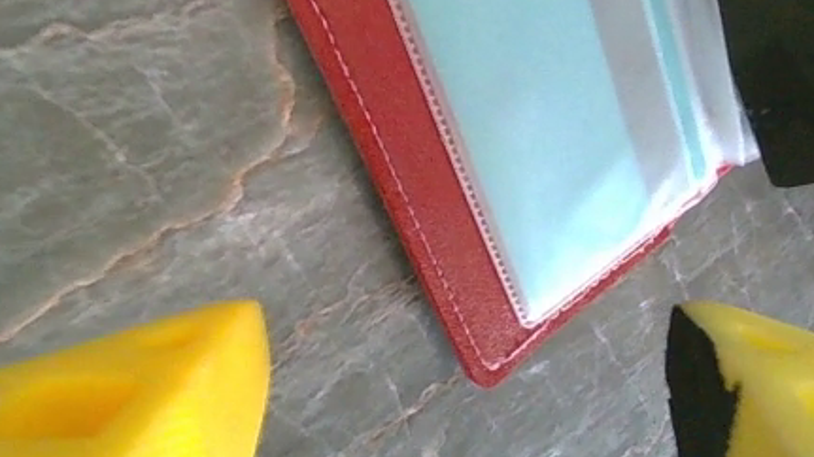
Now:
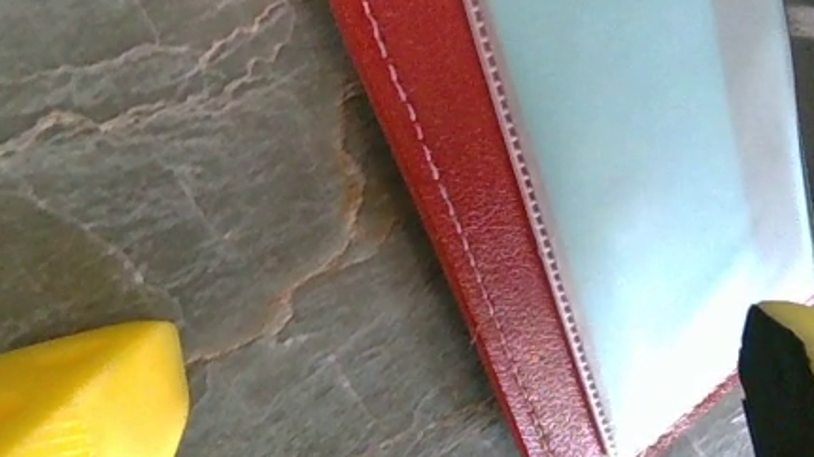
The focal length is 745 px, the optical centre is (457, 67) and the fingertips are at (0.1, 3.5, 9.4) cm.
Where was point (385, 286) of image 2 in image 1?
[317, 174]
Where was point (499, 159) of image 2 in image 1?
[405, 71]
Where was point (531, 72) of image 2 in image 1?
out of view
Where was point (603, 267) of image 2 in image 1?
[501, 162]
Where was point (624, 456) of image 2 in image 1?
[530, 326]
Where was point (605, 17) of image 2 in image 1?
out of view
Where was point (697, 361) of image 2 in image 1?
[589, 246]
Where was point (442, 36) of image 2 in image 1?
out of view
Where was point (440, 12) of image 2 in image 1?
out of view
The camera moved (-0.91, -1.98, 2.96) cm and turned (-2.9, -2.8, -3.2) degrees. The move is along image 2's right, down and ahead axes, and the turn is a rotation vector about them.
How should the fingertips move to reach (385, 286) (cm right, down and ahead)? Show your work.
Same point in image 1: (317, 174)
Lens distortion: small
With the camera's turn undone = (317, 174) rotated by (2.9, 2.8, 3.2) degrees = (350, 128)
Shift in y = 128 - 286 = -158 px
Pixels from centre = 128 - 67 = 61 px
Depth = (focal length × move down - pixels from centre × move ahead) / shift = (745 × (-1.98) - 61 × 2.96) / (-158) = (-1475.1 - 180.56) / (-158) = -1655.66 / (-158) = 10.5 cm
Right of the camera = (x - centre x) × depth / focal length = (385 - 457) × 10.5 / 745 = -1.0 cm
Down from the camera = (y - centre y) × depth / focal length = (286 - 67) × 10.5 / 745 = 3.1 cm
From the fingertips = (right, down, depth) - fingertips = (-1.0, 3.1, 10.5) - (0.1, 3.5, 9.4) = (-1.1, -0.4, 1.1) cm
Between the fingers? maybe
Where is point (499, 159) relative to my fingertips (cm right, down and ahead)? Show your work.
Same point in image 1: (405, 71)
Lens distortion: small
With the camera's turn undone = (405, 71) rotated by (2.9, 2.8, 3.2) degrees = (442, 31)
Shift in y = 31 - 159 = -128 px
Pixels from centre = 31 - 67 = -36 px
Depth = (focal length × move down - pixels from centre × move ahead) / shift = (745 × (-1.98) - (-36) × 2.96) / (-128) = (-1475.1 - (-106.56)) / (-128) = -1368.54 / (-128) = 10.7 cm
Right of the camera = (x - centre x) × depth / focal length = (499 - 457) × 10.7 / 745 = 0.6 cm
Down from the camera = (y - centre y) × depth / focal length = (159 - 67) × 10.7 / 745 = 1.3 cm
From the fingertips = (right, down, depth) - fingertips = (0.6, 1.3, 10.7) - (0.1, 3.5, 9.4) = (0.5, -2.2, 1.3) cm
Between the fingers? no
